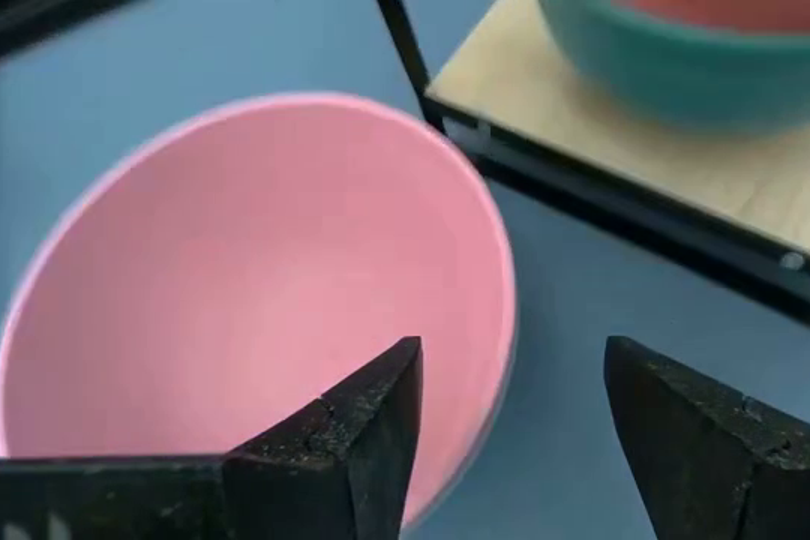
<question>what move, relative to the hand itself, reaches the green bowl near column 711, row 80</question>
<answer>right 2.2 inches / up 2.4 inches / forward 1.8 inches</answer>
